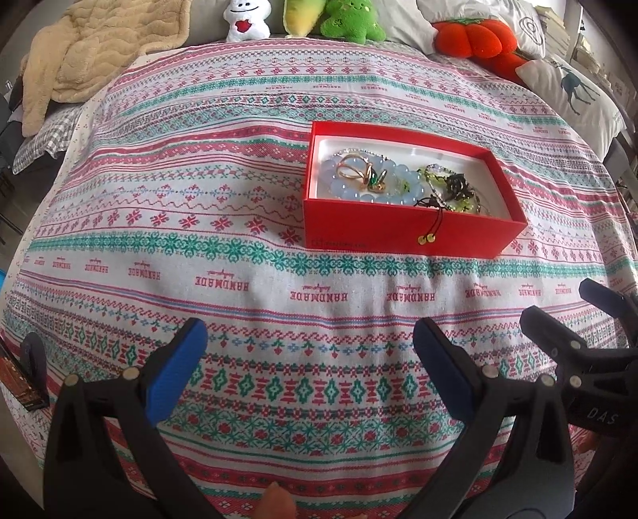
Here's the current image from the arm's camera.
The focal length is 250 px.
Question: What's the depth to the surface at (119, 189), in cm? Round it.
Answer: around 19 centimeters

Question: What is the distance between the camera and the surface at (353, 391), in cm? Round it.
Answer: around 13 centimeters

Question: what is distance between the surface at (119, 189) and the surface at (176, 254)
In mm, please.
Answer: around 119 millimeters

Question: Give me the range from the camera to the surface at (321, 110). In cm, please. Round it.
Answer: around 26 centimeters

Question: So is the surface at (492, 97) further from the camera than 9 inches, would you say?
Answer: yes

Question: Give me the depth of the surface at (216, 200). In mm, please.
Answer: around 195 millimeters

